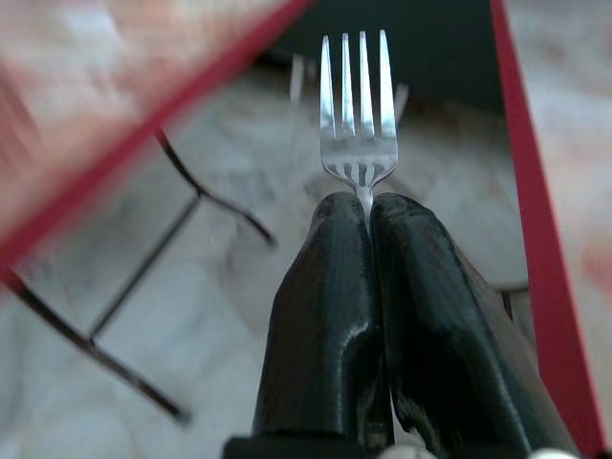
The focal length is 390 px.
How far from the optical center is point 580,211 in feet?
0.45

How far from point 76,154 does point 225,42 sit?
100mm

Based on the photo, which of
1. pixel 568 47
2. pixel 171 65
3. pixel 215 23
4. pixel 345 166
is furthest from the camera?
pixel 568 47

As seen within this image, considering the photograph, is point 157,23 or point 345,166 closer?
point 345,166

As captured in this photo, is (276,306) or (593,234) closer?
(276,306)

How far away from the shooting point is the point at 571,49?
24.9cm

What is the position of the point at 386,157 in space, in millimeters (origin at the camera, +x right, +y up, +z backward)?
(23, 20, -113)

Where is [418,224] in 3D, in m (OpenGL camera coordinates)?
(0.020, 0.000, -0.071)

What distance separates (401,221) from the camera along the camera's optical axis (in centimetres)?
7.3

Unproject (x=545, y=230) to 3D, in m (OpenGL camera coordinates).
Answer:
(0.090, -0.003, -0.145)

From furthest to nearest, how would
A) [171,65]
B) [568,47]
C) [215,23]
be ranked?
1. [568,47]
2. [215,23]
3. [171,65]

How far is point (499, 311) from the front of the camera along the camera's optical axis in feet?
0.20

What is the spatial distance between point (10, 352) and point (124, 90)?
89.6 centimetres

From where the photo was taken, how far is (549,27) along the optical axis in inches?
10.99

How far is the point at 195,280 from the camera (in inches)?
35.90

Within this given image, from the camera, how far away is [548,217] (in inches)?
5.73

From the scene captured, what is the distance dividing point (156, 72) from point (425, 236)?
142 millimetres

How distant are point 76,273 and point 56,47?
33.31 inches

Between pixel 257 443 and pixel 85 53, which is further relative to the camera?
pixel 85 53

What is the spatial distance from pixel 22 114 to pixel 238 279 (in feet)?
2.69

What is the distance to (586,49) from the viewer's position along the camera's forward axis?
0.25 m

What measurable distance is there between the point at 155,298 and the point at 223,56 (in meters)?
0.79

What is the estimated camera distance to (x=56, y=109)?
0.447 ft
